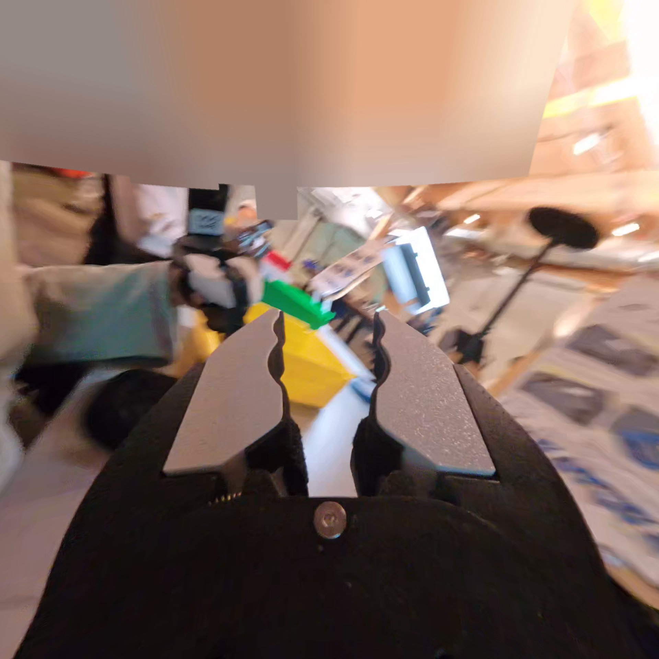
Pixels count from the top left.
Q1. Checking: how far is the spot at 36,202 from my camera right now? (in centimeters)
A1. Roughly 254.5 cm

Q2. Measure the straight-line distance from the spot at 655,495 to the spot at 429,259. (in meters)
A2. Roughly 0.715 m

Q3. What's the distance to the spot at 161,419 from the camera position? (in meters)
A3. Roughly 0.073 m

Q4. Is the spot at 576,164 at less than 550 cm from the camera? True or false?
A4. True

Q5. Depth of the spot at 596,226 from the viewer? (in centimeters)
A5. Roughly 138.0 cm

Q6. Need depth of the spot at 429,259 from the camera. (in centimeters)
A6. Roughly 90.7 cm

